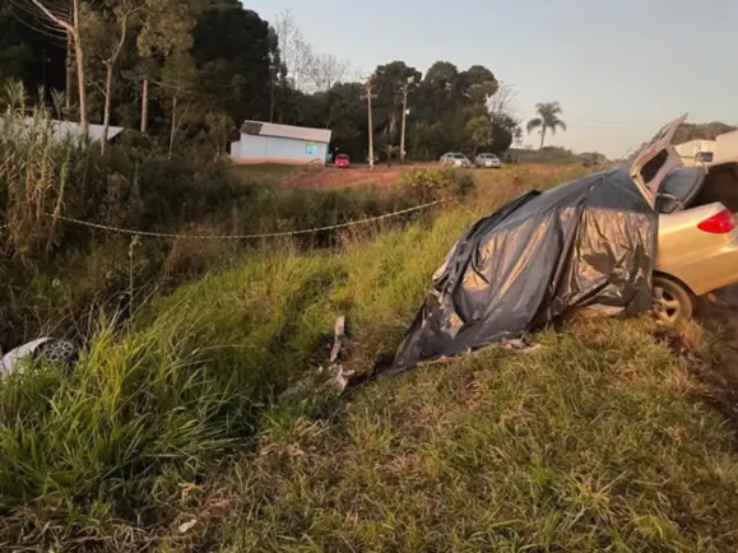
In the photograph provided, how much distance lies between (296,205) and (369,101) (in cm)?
158

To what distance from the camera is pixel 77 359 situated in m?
3.13

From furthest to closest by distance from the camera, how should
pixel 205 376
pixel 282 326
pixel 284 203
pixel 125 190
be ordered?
pixel 284 203, pixel 125 190, pixel 282 326, pixel 205 376

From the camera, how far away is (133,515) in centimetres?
218

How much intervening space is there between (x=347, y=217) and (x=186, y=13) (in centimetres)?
306

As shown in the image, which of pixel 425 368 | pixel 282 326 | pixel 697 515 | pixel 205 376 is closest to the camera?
pixel 697 515

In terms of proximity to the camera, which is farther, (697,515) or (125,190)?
(125,190)

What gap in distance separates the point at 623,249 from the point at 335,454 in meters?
2.32

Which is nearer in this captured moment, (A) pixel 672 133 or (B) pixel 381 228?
(A) pixel 672 133

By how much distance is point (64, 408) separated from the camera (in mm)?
2501

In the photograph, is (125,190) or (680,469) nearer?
(680,469)

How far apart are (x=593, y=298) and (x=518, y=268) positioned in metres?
0.50

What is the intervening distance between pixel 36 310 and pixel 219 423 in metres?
3.32

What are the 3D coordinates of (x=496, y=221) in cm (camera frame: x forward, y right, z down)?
(466, 92, -40)

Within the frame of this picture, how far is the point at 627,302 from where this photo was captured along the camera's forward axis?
403cm

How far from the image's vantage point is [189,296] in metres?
5.23

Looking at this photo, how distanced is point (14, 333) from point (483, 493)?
14.3ft

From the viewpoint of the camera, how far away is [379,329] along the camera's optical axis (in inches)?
184

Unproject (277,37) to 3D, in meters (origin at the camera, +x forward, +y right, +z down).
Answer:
(6.27, -0.90, -2.33)

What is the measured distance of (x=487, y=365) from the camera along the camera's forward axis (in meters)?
3.56

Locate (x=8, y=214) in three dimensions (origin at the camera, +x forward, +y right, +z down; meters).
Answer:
(5.62, -3.20, -0.55)

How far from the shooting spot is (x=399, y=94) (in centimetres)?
787

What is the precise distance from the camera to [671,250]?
13.3ft
